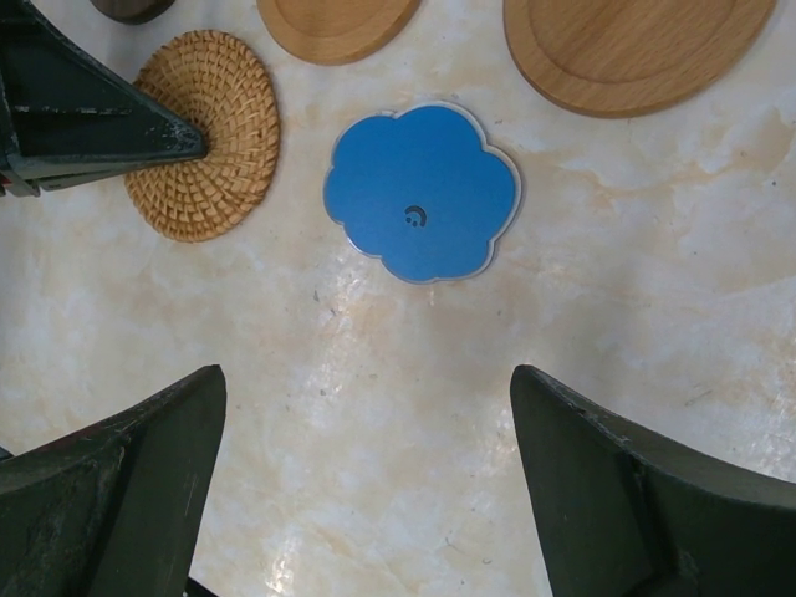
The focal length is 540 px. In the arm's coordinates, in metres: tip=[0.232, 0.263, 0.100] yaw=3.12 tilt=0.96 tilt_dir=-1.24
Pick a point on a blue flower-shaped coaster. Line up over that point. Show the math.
Blue flower-shaped coaster: at (423, 187)
Where the gripper would land: (461, 352)
Gap right in the picture ≈ -0.015 m
Gap up in the picture ≈ 0.070 m
Picture right, in the arm's axes = (cos(yaw), sin(yaw)) = (cos(3.12), sin(3.12)) = (-1.000, 0.022)
Picture up, in the arm's axes = (-sin(yaw), cos(yaw)) = (-0.022, -1.000)
Move = gap right × picture right + gap up × picture up = -0.015 × (-1.000, 0.022) + 0.070 × (-0.022, -1.000) = (0.013, -0.070) m
Target = tip + move = (0.232, 0.263) + (0.013, -0.070) = (0.245, 0.193) m
Distance to move = √(0.013² + (-0.070)²) = 0.071 m
Lined up before moving (within 0.02 m)? 0.071 ≥ 0.02, so no
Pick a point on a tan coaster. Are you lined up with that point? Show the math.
Tan coaster: at (204, 75)
Where the gripper would land: (461, 352)
Gap right in the picture ≈ -0.131 m
Gap up in the picture ≈ 0.136 m
Picture right, in the arm's axes = (cos(yaw), sin(yaw)) = (cos(3.12), sin(3.12)) = (-1.000, 0.022)
Picture up, in the arm's axes = (-sin(yaw), cos(yaw)) = (-0.022, -1.000)
Move = gap right × picture right + gap up × picture up = -0.131 × (-1.000, 0.022) + 0.136 × (-0.022, -1.000) = (0.128, -0.139) m
Target = tip + move = (0.232, 0.263) + (0.128, -0.139) = (0.360, 0.124) m
Distance to move = √(0.128² + (-0.139)²) = 0.189 m
Lined up (within 0.02 m)? 0.189 ≥ 0.02, so no
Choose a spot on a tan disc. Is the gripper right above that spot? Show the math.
Tan disc: at (617, 56)
Where the gripper would land: (461, 352)
Gap right in the picture ≈ 0.062 m
Gap up in the picture ≈ 0.109 m
Picture right, in the arm's axes = (cos(yaw), sin(yaw)) = (cos(3.12), sin(3.12)) = (-1.000, 0.022)
Picture up, in the arm's axes = (-sin(yaw), cos(yaw)) = (-0.022, -1.000)
Move = gap right × picture right + gap up × picture up = 0.062 × (-1.000, 0.022) + 0.109 × (-0.022, -1.000) = (-0.064, -0.108) m
Target = tip + move = (0.232, 0.263) + (-0.064, -0.108) = (0.168, 0.155) m
Distance to move = √((-0.064)² + (-0.108)²) = 0.126 m
Lined up (within 0.02 m)? 0.126 ≥ 0.02, so no
